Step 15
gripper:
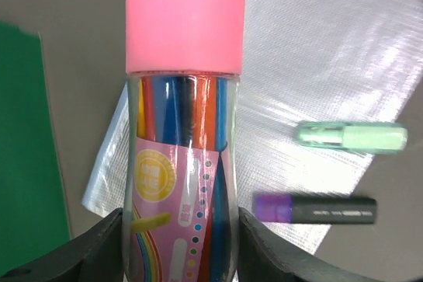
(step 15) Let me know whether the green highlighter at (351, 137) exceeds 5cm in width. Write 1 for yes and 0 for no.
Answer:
0
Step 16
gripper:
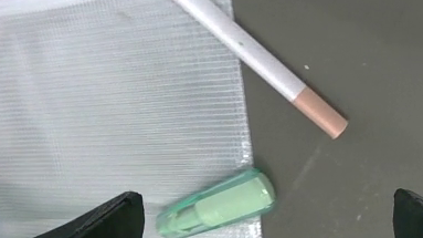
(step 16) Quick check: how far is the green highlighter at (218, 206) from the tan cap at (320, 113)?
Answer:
8.6cm
